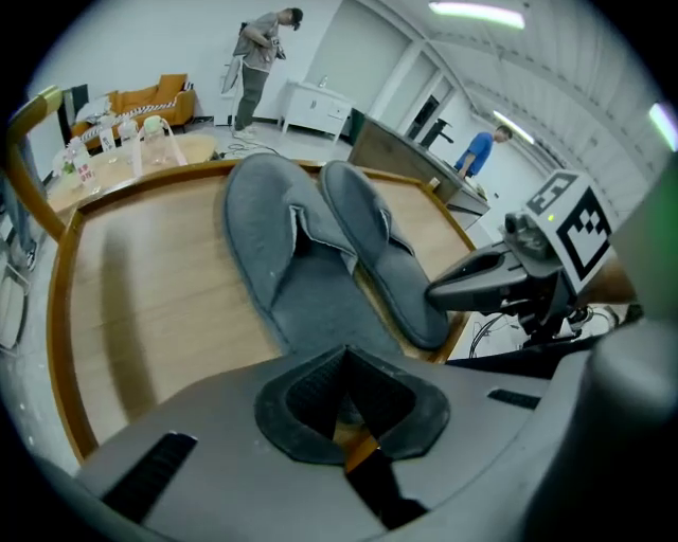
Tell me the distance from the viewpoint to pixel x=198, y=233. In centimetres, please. Close to 10.7 centimetres.
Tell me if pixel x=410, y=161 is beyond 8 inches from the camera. Yep.
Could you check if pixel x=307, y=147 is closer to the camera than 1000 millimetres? Nope.
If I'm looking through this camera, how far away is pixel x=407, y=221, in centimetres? It's roughly 26.3 centimetres from the lens.
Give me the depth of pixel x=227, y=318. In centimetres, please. The camera is 9.4 centimetres from pixel x=227, y=318.
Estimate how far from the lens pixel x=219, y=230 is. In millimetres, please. Maybe 118 millimetres.
